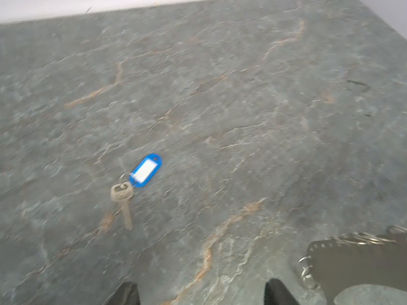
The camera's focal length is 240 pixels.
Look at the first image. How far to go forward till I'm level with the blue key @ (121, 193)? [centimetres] 16.4 cm
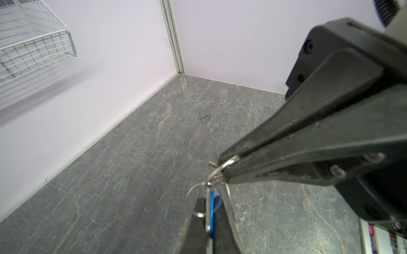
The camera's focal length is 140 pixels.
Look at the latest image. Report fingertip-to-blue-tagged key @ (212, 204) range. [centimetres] 1.8 cm
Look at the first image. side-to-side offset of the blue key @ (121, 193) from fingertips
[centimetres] left 8.3 cm
